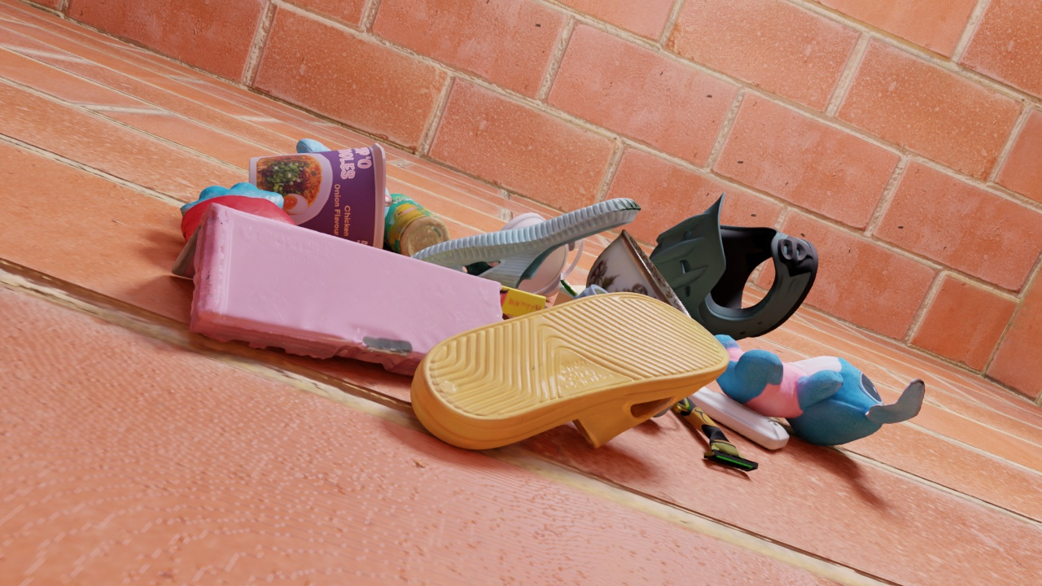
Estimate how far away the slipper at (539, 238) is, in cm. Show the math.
Edges: (415, 259), (636, 202)
True size across the line of sight ≈ 25.8 cm
Apparent size = √((636 − 415)² + (259 − 202)²) = 228 px
Focal length ≈ 750 px
Distance = focal length × true size / apparent size = 750 × 25.8 / 228 = 84.9 cm
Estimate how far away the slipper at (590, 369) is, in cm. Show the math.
Edges: (421, 422), (714, 337)
True size across the line of sight ≈ 22.4 cm
Apparent size = √((714 − 421)² + (422 − 337)²) = 305 px
Distance = focal length × true size / apparent size = 750 × 22.4 / 305 = 55.1 cm
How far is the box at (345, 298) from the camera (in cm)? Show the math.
Edges: (197, 236), (502, 319)
True size across the line of sight ≈ 23.8 cm
Apparent size = √((502 − 197)² + (319 − 236)²) = 316 px
Distance = focal length × true size / apparent size = 750 × 23.8 / 316 = 56.5 cm
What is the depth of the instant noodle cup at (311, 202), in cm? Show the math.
Edges: (248, 182), (385, 182)
True size across the line of sight ≈ 13.5 cm
Apparent size = 385 − 248 = 137 px
Distance = focal length × true size / apparent size = 750 × 13.5 / 137 = 73.9 cm
